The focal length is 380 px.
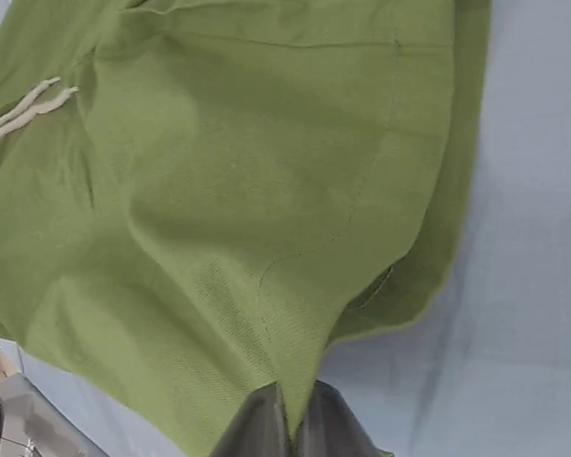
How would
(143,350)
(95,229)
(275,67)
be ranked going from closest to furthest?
(275,67), (143,350), (95,229)

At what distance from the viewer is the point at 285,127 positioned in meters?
0.135

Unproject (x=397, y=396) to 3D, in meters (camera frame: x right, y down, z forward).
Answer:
(0.044, 0.067, 0.142)

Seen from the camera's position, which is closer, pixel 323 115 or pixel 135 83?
pixel 323 115

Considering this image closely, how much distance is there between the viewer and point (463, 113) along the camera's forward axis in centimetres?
11.5

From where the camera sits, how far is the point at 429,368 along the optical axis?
133 millimetres

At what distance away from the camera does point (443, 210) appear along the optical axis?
121mm

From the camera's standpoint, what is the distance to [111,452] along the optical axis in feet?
1.022

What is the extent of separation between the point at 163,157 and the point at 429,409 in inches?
5.86

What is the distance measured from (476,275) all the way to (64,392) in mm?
427

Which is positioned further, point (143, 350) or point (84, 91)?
point (84, 91)

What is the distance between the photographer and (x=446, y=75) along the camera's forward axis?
111 mm

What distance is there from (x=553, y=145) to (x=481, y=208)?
31 mm

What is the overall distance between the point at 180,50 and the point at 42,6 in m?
0.239

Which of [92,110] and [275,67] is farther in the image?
[92,110]

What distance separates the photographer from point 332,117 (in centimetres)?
13.2

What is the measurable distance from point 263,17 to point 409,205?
102 mm

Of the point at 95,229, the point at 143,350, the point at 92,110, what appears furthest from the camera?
the point at 95,229

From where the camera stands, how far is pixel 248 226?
0.135 m

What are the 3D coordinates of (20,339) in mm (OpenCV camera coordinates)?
(-233, 102, 289)

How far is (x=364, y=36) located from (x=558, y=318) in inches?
4.59

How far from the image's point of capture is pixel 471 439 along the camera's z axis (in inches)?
4.91

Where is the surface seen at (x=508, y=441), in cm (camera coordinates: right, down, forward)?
(8.0, 7.8, 11.6)
